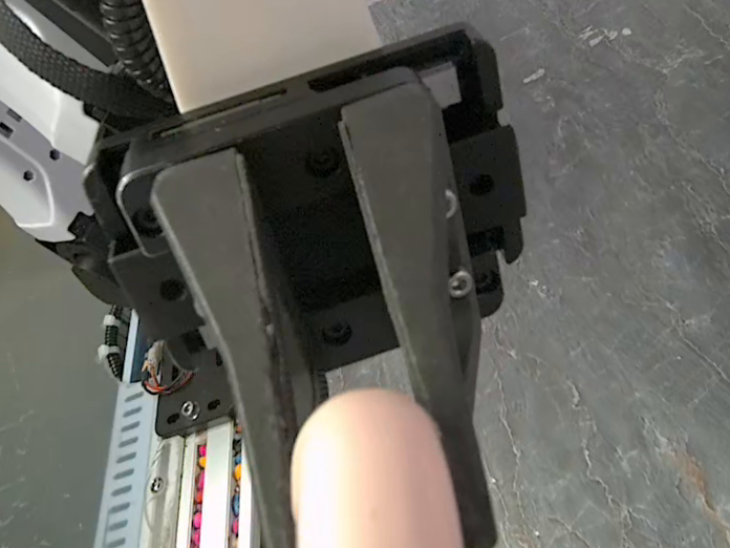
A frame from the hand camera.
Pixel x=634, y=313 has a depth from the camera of 39.6 centimetres.
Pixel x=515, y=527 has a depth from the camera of 37.7 centimetres.
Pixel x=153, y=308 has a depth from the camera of 18.2 centimetres.
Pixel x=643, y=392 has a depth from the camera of 37.5 centimetres.
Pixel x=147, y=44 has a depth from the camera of 17.4 centimetres.
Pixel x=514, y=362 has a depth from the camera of 41.7 centimetres.
